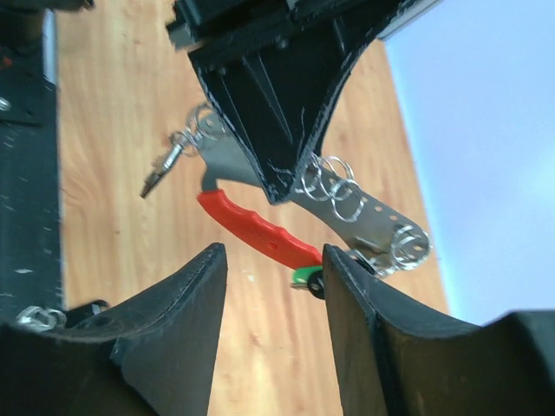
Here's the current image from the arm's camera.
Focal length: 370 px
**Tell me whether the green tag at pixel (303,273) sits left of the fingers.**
no

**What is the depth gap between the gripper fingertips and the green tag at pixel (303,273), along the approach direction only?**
0.042m

